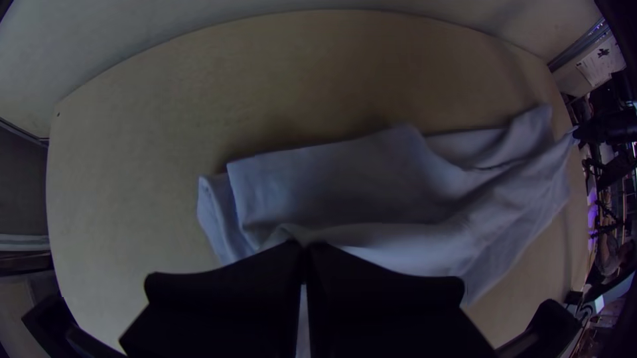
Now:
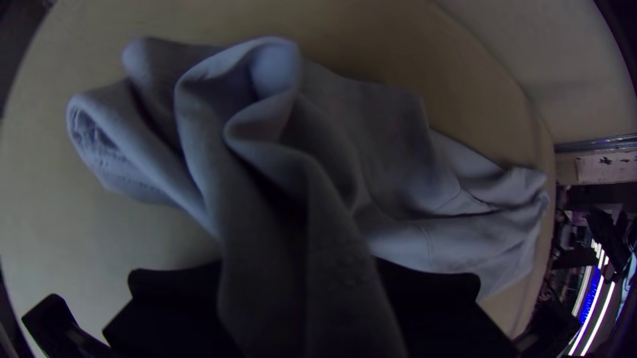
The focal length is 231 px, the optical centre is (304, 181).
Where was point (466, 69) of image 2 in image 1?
[379, 59]
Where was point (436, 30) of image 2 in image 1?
[332, 40]
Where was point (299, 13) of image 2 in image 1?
[197, 114]
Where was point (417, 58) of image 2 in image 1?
[308, 89]
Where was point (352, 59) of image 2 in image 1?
[243, 132]
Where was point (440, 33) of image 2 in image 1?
[337, 40]
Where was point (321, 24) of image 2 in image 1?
[214, 115]
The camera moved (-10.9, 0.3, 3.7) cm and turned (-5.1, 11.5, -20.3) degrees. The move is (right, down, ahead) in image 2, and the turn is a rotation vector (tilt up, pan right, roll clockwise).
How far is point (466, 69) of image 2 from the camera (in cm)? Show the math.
In image 1: (379, 59)
Lens distortion: too large to triangulate
Depth ≈ 20.7 cm
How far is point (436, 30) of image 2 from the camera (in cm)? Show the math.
In image 1: (332, 40)
Lens distortion: too large to triangulate
Depth ≈ 19.3 cm
